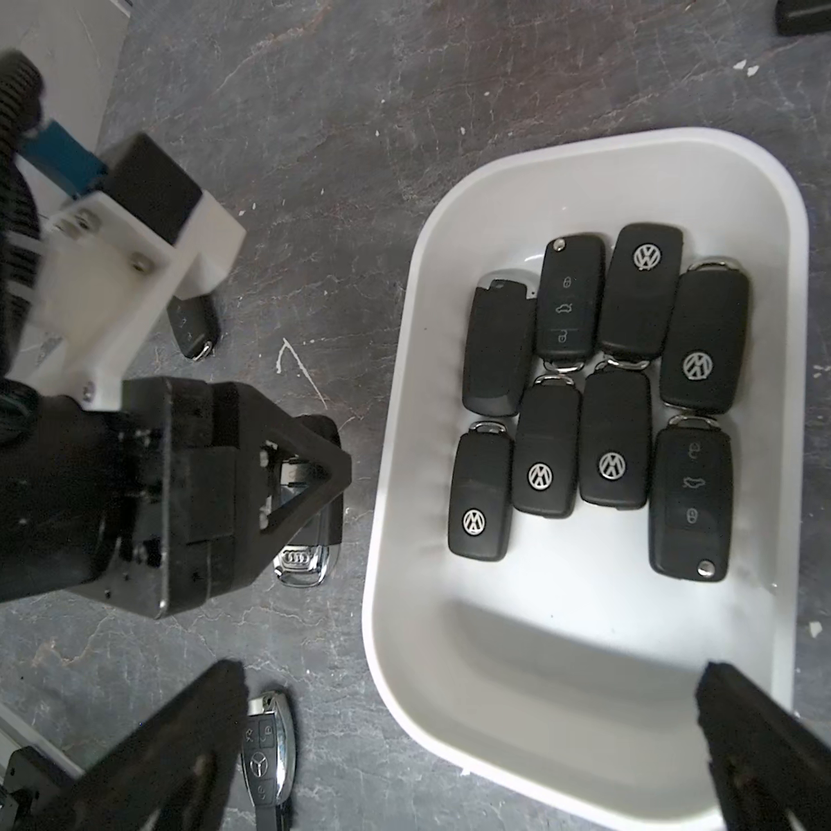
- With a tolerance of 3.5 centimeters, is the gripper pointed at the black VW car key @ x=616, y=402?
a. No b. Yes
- a
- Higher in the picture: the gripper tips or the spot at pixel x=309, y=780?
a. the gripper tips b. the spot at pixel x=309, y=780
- a
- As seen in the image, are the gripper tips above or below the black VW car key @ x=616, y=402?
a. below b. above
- a
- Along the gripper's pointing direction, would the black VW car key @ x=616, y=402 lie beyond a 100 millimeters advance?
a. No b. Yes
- b
